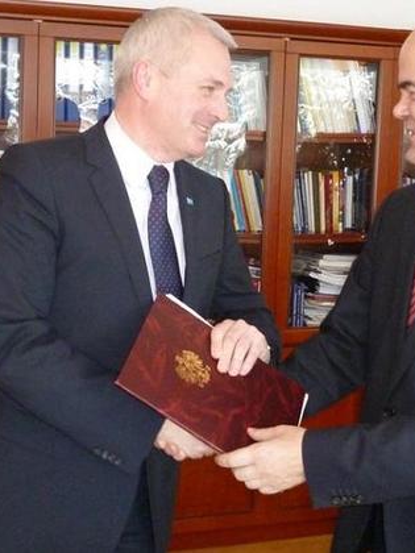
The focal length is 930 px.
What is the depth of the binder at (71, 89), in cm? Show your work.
Opposite edges: (75, 40), (75, 129)
Actual size: about 30.7 cm
Size in the image = 129 - 40 = 89 px
Depth = focal length * actual size / size in the image = 930 * 30.7 / 89 = 320.8 cm
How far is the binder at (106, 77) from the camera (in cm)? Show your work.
Opposite edges: (106, 43), (104, 117)
Actual size: about 26.3 cm
Size in the image = sqrt((106 - 104)^2 + (117 - 43)^2) = 74 px
Depth = focal length * actual size / size in the image = 930 * 26.3 / 74 = 330.5 cm
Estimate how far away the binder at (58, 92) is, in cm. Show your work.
Opposite edges: (60, 40), (59, 122)
Actual size: about 28.3 cm
Size in the image = sqrt((60 - 59)^2 + (122 - 40)^2) = 82 px
Depth = focal length * actual size / size in the image = 930 * 28.3 / 82 = 321.0 cm
